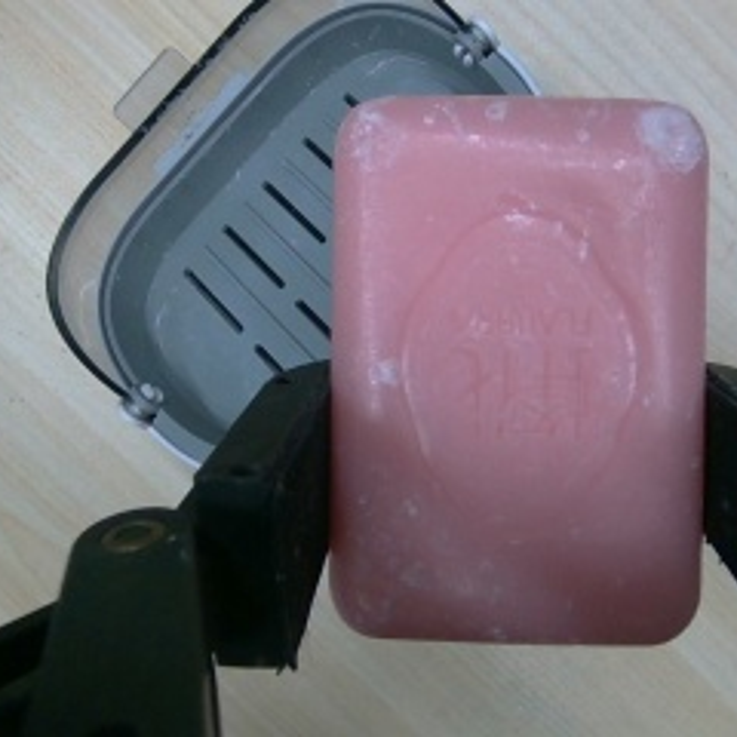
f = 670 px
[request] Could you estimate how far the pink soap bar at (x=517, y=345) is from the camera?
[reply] Close to 3 inches.
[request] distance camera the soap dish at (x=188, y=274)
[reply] It's 7 inches away.
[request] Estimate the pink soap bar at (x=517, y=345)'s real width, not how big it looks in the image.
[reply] About 2 inches across.
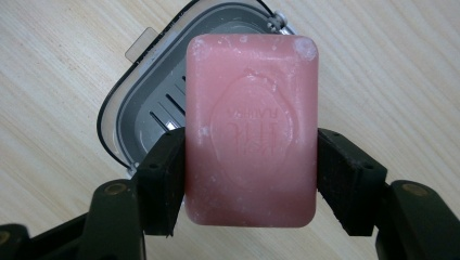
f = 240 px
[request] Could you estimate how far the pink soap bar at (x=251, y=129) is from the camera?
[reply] Close to 3 inches.
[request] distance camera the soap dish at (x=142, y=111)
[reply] It's 6 inches away.
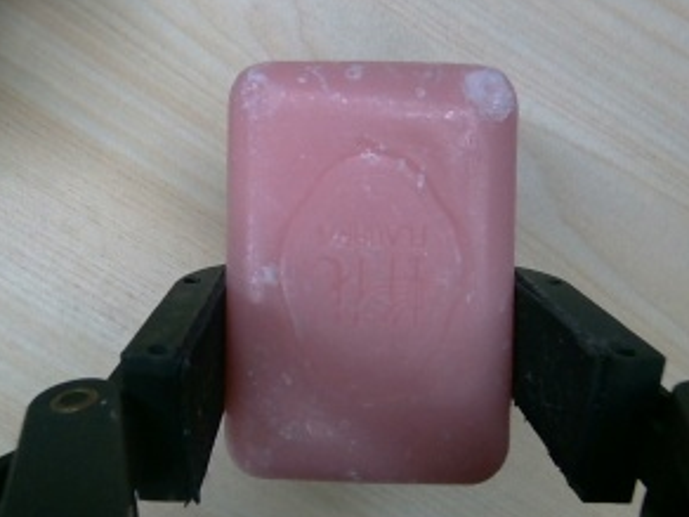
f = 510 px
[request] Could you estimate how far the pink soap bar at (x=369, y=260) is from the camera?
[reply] Close to 3 inches.
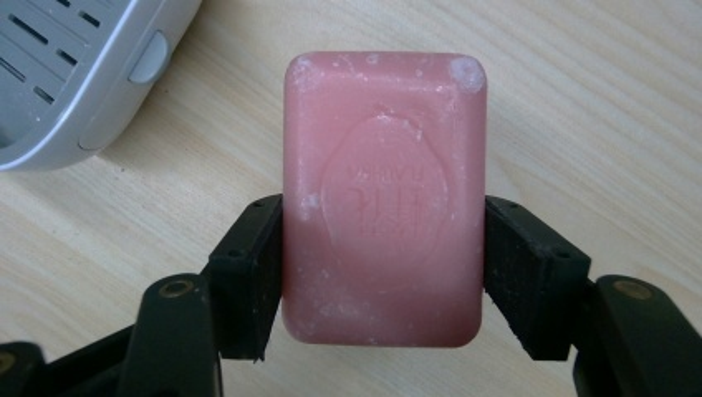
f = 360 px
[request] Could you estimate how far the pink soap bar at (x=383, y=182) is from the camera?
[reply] Close to 3 inches.
